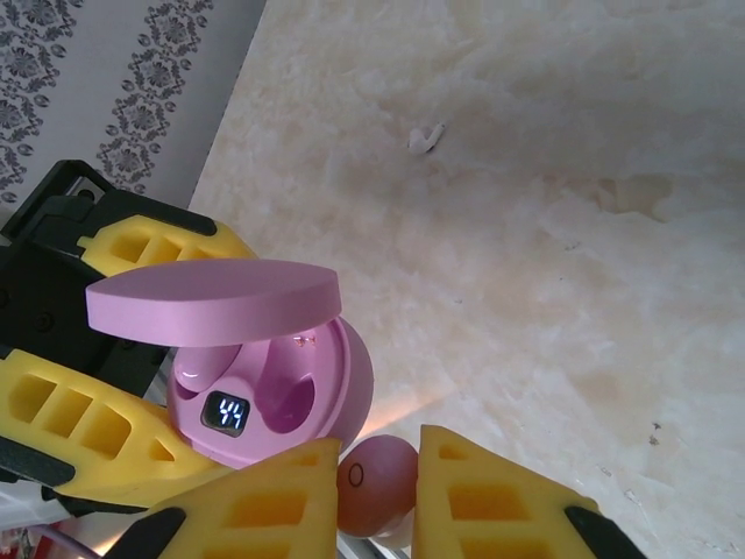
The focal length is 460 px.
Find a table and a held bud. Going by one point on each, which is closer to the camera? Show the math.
Table: pixel (582, 233), depth ≈ 28.3 cm
Held bud: pixel (374, 481), depth ≈ 8.1 cm
Comparison: 8.1 < 28.3
Closer: held bud
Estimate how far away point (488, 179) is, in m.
0.332
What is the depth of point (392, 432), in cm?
34.4
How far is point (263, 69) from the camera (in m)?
0.560
